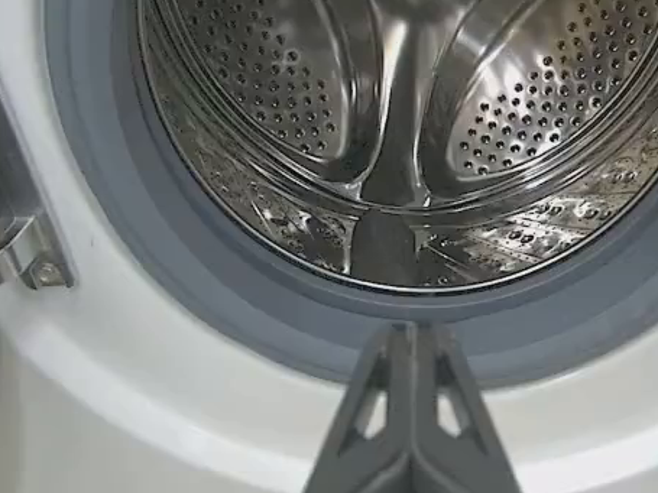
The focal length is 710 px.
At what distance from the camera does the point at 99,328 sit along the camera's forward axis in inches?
15.97

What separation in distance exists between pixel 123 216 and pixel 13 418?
0.491ft

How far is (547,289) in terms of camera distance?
424 mm

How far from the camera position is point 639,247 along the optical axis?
0.374 m

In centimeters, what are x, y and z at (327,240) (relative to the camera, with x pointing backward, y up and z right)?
(-46.5, 0.3, -0.2)

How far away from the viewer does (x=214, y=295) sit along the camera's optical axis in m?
0.387

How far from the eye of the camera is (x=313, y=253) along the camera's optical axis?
46.8 cm

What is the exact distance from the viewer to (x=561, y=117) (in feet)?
1.322

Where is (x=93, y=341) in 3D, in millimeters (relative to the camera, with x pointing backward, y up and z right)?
(-410, -54, -131)

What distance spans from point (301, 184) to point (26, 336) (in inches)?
6.90

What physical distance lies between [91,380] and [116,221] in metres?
0.104

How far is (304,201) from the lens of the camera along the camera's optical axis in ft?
1.482

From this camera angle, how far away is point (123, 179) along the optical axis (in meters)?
0.355

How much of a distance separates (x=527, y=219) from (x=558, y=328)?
8.0cm

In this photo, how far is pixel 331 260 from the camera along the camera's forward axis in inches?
18.49

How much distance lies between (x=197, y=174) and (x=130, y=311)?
87mm

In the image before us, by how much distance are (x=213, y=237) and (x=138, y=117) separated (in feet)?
0.287

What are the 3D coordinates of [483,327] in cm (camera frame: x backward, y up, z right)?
(-41.9, -5.0, 9.2)
